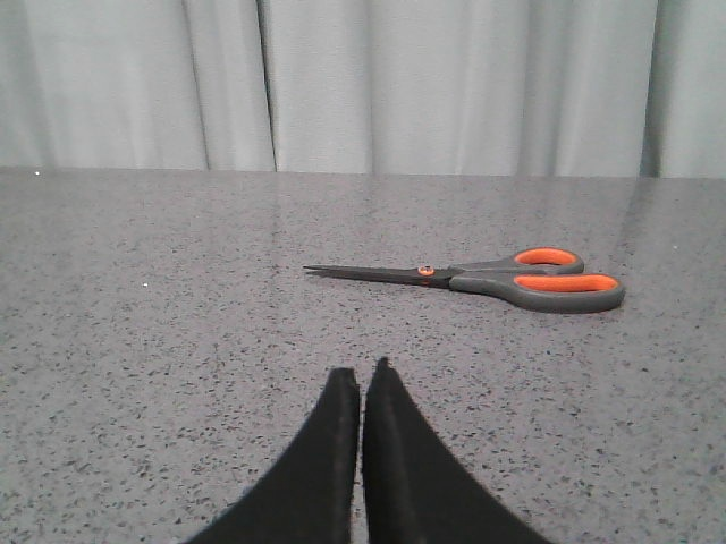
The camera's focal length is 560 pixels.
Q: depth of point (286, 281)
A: 36.3 cm
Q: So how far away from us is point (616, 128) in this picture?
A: 59.3 cm
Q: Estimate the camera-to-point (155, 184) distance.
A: 54.7 cm
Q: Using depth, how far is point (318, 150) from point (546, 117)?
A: 24.5 cm
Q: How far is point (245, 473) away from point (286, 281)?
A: 16.2 cm
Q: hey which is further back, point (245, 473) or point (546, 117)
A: point (546, 117)
